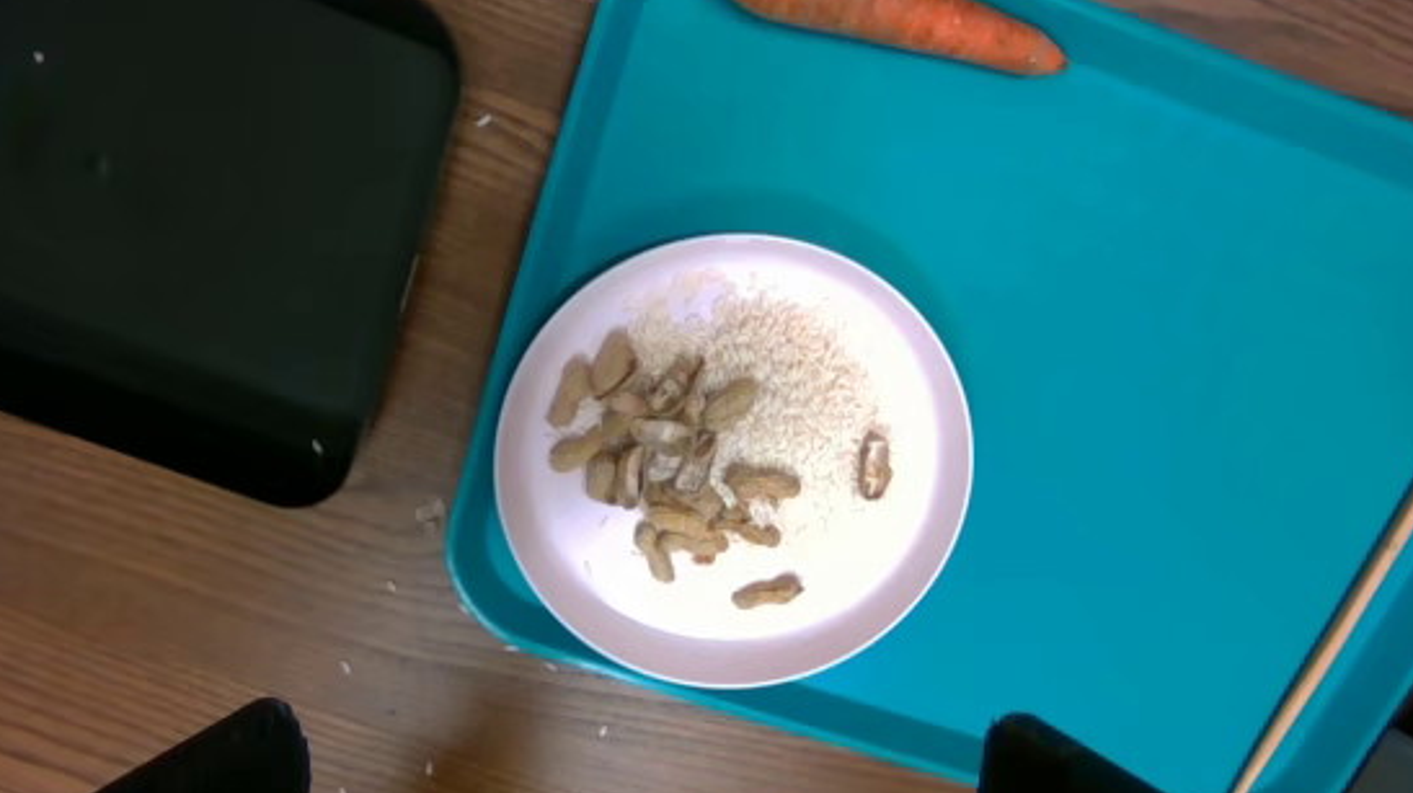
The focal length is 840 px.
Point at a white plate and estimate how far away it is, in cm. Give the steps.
Position in the image: (670, 628)
Endpoints: (497, 461), (972, 461)
Size in the image = 972 - 497 = 475 px
Actual size ≈ 18.7 cm
Distance = focal length * actual size / size in the image = 840 * 18.7 / 475 = 33.1 cm
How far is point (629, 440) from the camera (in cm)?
33.4
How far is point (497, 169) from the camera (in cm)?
31.9
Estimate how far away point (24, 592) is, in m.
0.37
